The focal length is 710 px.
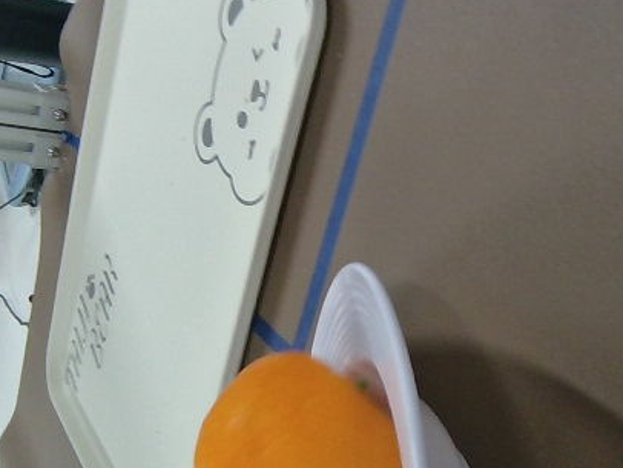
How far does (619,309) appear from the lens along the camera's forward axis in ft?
0.66

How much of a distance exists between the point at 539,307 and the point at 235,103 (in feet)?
0.74

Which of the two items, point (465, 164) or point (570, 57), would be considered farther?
point (465, 164)

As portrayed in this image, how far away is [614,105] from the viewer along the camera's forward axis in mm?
204

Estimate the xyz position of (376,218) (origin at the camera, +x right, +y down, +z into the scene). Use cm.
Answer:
(2.7, -0.6, 29.6)

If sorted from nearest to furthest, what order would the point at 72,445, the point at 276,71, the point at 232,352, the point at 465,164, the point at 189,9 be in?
1. the point at 465,164
2. the point at 276,71
3. the point at 232,352
4. the point at 189,9
5. the point at 72,445

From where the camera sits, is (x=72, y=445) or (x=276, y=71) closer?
(x=276, y=71)

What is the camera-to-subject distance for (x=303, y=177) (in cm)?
34.0

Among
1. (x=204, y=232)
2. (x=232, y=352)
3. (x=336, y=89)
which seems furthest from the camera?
(x=204, y=232)

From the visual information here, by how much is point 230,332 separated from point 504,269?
0.19 meters

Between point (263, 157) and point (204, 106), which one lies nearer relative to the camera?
point (263, 157)

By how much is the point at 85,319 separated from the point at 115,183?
12.1cm

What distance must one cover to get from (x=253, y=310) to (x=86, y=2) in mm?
402

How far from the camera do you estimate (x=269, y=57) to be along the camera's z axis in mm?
362

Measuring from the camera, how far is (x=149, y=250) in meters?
0.49

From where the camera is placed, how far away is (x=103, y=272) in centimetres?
56.0

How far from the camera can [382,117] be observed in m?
0.29

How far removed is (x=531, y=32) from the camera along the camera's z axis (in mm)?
231

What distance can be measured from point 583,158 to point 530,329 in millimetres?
58

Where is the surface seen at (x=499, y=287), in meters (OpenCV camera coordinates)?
(0.064, 0.018, 0.239)

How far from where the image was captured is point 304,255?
33.7 centimetres

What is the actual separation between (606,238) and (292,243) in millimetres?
171

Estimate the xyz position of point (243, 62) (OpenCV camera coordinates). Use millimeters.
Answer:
(-37, -93, 386)
